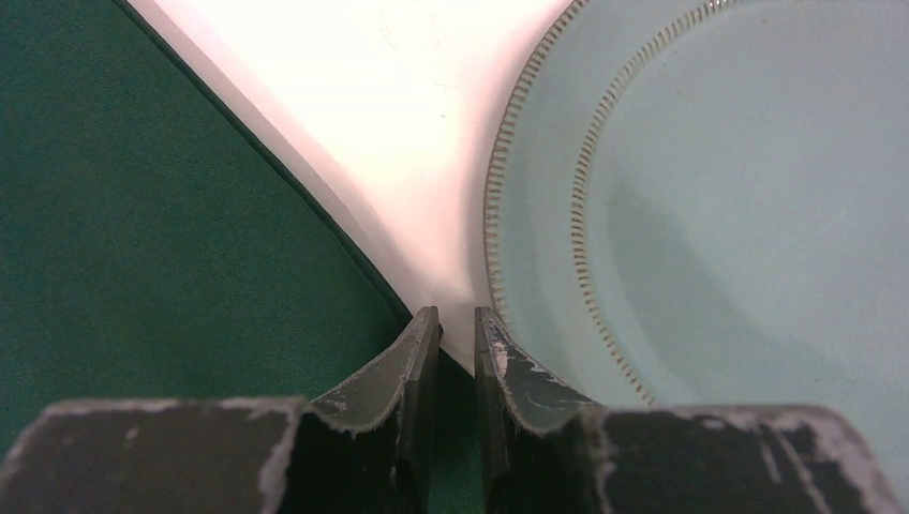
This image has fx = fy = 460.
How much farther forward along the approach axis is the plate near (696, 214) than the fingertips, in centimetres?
2.5 cm
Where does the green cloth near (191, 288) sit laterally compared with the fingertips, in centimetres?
7.6 cm left
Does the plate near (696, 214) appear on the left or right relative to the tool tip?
right
